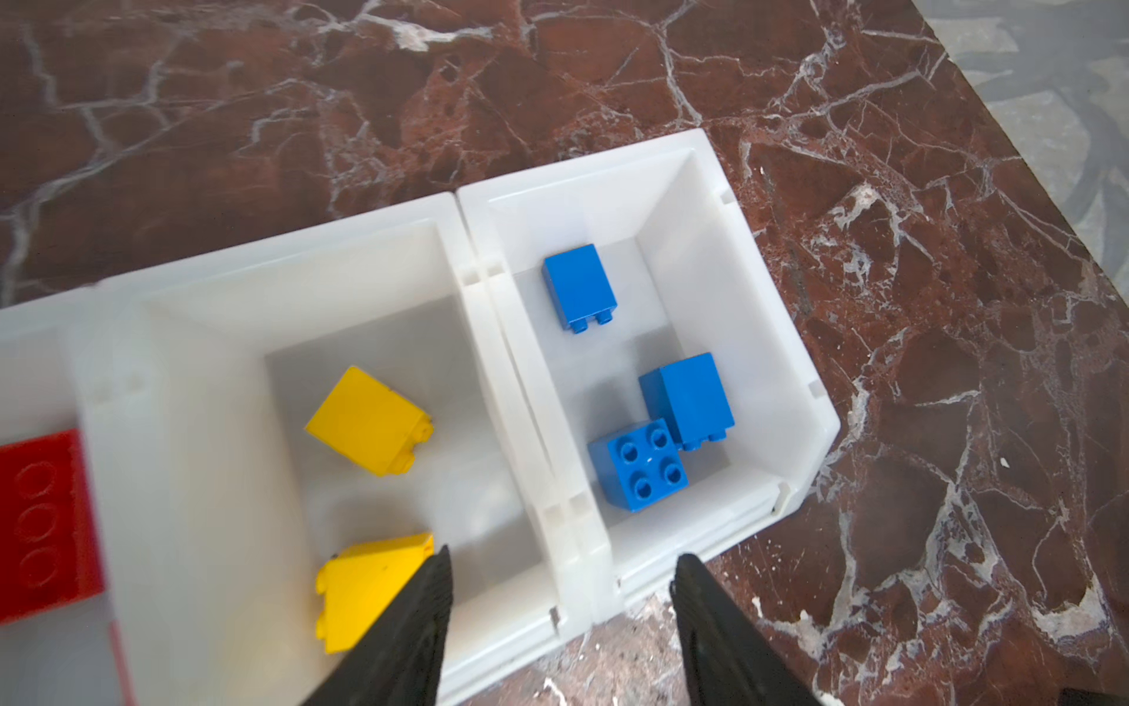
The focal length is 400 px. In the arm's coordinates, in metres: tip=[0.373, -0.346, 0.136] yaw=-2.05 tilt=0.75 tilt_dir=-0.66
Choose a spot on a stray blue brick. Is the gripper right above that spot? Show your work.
Stray blue brick: at (637, 462)
Where the gripper would land: (535, 544)
Gap right in the image: about 0.049 m
Gap up in the image: about 0.027 m
Image right, in the arm's axes = (cos(yaw), sin(yaw)) = (cos(-2.05), sin(-2.05)) = (-0.461, -0.887)
Image up, in the arm's axes = (-sin(yaw), cos(yaw)) = (0.887, -0.461)
Move = gap right * image right + gap up * image up = 0.049 * (-0.461, -0.887) + 0.027 * (0.887, -0.461) = (0.001, -0.056) m
Goal = tip + move = (0.373, -0.346) + (0.001, -0.056) = (0.374, -0.402) m
Length of the move = sqrt(0.001^2 + (-0.056)^2) = 0.056 m
Lined up (within 0.02 m)? 0.056 >= 0.02, so no
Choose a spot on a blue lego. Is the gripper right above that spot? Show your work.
Blue lego: at (578, 285)
Where the gripper would land: (535, 544)
Gap right in the image: about 0.028 m
Gap up in the image: about 0.117 m
Image right, in the arm's axes = (cos(yaw), sin(yaw)) = (cos(-2.05), sin(-2.05)) = (-0.461, -0.887)
Image up, in the arm's axes = (-sin(yaw), cos(yaw)) = (0.887, -0.461)
Move = gap right * image right + gap up * image up = 0.028 * (-0.461, -0.887) + 0.117 * (0.887, -0.461) = (0.091, -0.079) m
Goal = tip + move = (0.373, -0.346) + (0.091, -0.079) = (0.464, -0.425) m
Length of the move = sqrt(0.091^2 + (-0.079)^2) = 0.121 m
Lined up (within 0.02 m)? 0.121 >= 0.02, so no
